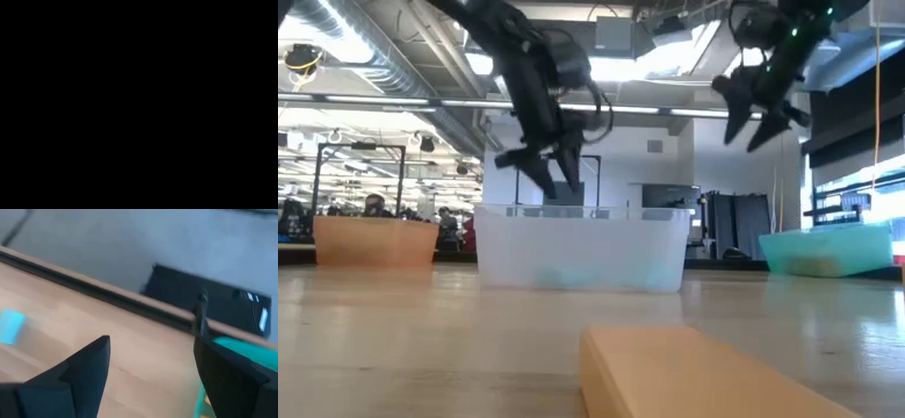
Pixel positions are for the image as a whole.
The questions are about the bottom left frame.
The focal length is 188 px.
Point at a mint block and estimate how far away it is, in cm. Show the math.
Position in the image: (6, 327)
Endpoints: (0, 342), (15, 311)
Size in pixels = √((15 − 0)² + (342 − 311)²) = 34 px
Real size ≈ 6.2 cm
Depth = focal length × real size / size in pixels = 188 × 6.2 / 34 = 34.3 cm
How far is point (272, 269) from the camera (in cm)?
117.6
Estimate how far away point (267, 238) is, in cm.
125.4
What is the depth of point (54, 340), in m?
0.358
